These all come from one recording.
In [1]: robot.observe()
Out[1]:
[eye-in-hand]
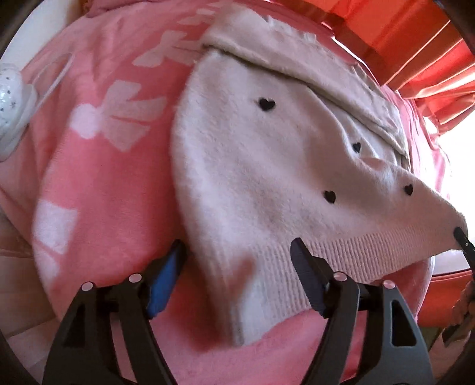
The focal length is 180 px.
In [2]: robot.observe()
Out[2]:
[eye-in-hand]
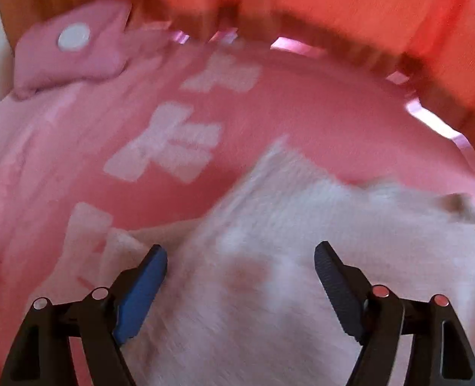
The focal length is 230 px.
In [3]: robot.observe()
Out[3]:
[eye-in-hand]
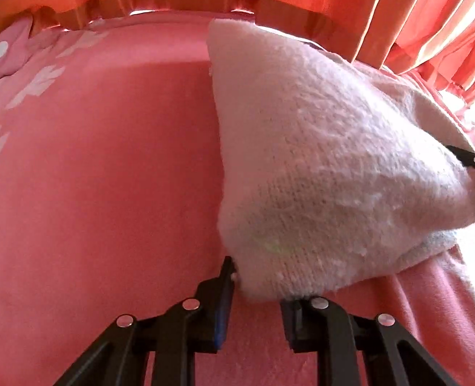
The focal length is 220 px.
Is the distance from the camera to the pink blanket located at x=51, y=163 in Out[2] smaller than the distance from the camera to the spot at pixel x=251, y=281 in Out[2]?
no
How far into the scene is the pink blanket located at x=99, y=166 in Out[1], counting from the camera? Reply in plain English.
That's 12.8cm.
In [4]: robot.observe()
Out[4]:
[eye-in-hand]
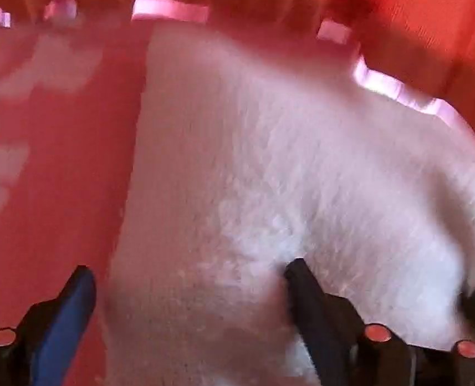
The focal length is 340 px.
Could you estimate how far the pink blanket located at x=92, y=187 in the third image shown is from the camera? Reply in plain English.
Roughly 13.3cm.
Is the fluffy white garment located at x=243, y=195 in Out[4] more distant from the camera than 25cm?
no
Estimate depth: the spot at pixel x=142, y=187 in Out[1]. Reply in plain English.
I'd say 13.4cm.
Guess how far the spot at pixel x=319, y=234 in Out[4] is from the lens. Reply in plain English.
I'd say 14.3cm.
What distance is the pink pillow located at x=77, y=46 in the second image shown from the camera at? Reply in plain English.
I'd say 23.1cm.
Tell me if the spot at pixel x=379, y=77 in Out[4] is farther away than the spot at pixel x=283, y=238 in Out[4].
yes
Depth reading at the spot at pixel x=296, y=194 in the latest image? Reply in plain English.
The depth is 14.6cm.
